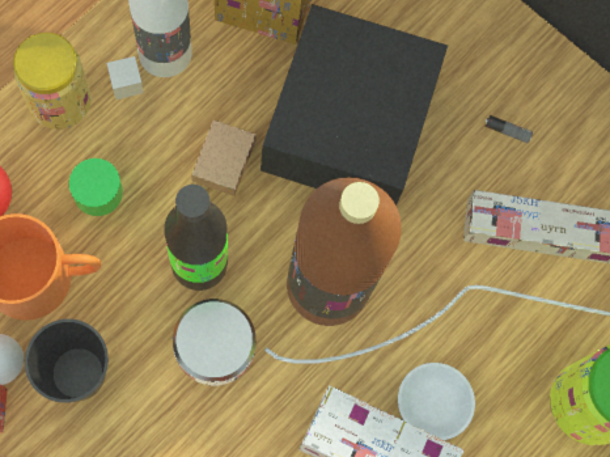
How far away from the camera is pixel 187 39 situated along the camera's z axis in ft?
3.99

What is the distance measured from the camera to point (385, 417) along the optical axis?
1.11 m

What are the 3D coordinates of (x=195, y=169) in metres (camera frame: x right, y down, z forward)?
(-0.116, -0.063, 1.216)

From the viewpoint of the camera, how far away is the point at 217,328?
1162 mm

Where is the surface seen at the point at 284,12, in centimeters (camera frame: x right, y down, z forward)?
(-2.1, -23.0, 121.8)

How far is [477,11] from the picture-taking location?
1312 mm

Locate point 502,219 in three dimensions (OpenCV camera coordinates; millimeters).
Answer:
(204, -10, 1208)

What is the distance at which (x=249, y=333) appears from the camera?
1163 mm

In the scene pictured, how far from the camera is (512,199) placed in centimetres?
121.4

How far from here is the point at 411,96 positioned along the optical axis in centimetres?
118.8

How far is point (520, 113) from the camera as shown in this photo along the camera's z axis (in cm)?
128.2

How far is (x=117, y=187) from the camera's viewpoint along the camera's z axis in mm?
1193

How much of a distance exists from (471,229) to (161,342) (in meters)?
0.34
